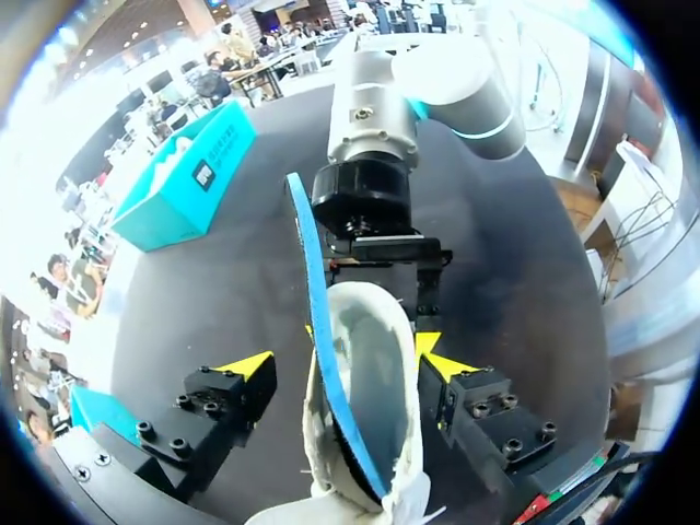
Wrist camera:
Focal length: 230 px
Q: Estimate the real-world distance between the point at (319, 206) and the point at (268, 81).
A: 317.8 cm
Q: What is the direct line distance between the point at (233, 396) and the point at (398, 294)?
A: 20.9 cm
Q: At what distance from the camera does the point at (268, 81) appear?
A: 208.5 cm
Q: From this vantage point, how far off is the point at (319, 206)?
A: 14.3 cm
Q: Which is farther from the spot the photo was taken from, the point at (310, 82) or the point at (398, 294)?
A: the point at (310, 82)
Q: Under 14 cm from the camera, the point at (531, 313)? (Y/N)
A: N
Q: How far does the point at (233, 396) lie from the point of view of this shot?
A: 6.6 cm
Q: Distance of the point at (208, 293) from the lens?
A: 32.0 cm
